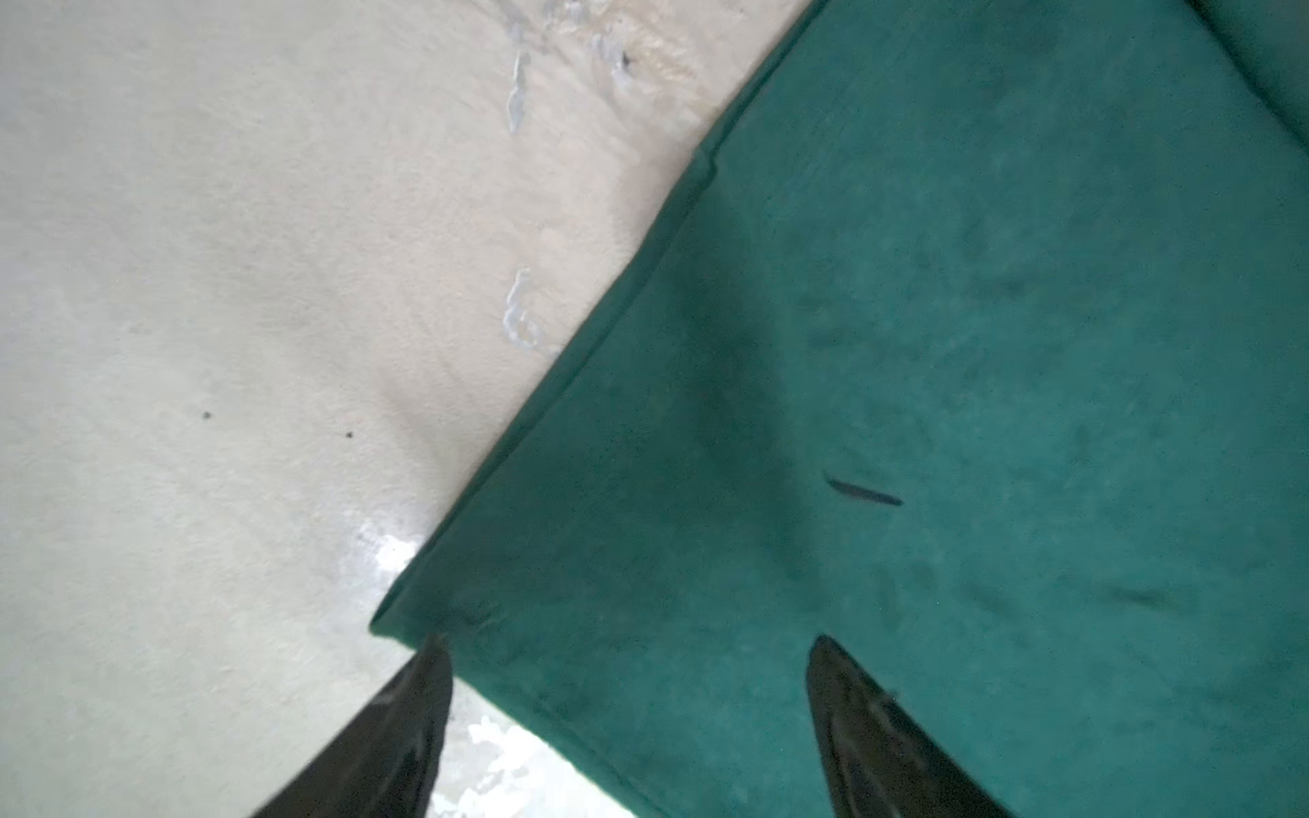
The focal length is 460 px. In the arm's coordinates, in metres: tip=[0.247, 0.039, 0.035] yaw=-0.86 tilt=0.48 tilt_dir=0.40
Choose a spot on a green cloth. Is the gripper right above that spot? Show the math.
Green cloth: at (961, 294)
Going straight down, the gripper lands at: (609, 604)
Error right in the picture: about 0.096 m
Error up in the picture: about 0.076 m
Picture right, in the arm's axes = (cos(yaw), sin(yaw)) = (cos(-0.86), sin(-0.86)) = (0.652, -0.758)
Picture up, in the arm's axes = (-sin(yaw), cos(yaw)) = (0.758, 0.652)
Move = error right * picture right + error up * picture up = 0.096 * (0.652, -0.758) + 0.076 * (0.758, 0.652) = (0.120, -0.023) m
Goal = tip + move = (0.247, 0.039) + (0.120, -0.023) = (0.367, 0.016) m
Distance to move = sqrt(0.120^2 + (-0.023)^2) = 0.122 m
Lined up (within 0.02 m)? 0.122 >= 0.02, so no
